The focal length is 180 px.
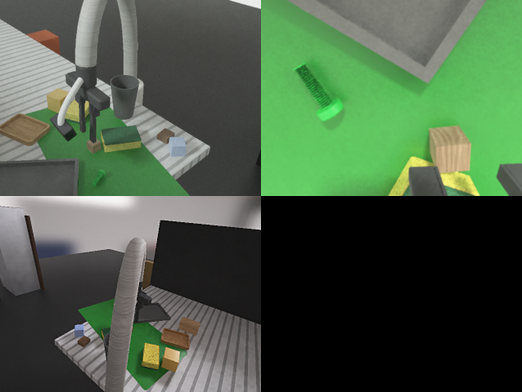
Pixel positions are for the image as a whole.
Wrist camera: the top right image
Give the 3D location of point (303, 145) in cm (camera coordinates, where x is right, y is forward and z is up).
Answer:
(-7.6, 15.6, -4.0)

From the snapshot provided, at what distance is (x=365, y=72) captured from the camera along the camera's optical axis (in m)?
0.133

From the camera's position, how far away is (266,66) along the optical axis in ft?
0.427

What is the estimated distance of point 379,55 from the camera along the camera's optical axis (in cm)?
12.8

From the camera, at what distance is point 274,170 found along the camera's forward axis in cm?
16.6

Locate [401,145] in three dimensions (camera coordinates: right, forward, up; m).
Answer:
(0.008, 0.158, -0.041)

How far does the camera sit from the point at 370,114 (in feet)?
0.479

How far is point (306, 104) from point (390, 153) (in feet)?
0.265

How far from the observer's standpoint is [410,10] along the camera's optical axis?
0.115 metres

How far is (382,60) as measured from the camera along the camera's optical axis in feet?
0.426

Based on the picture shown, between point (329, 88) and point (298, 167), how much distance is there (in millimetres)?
84

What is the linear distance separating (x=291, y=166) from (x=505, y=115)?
0.189 meters

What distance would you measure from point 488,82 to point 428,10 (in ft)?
0.224

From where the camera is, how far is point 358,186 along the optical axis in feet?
0.575
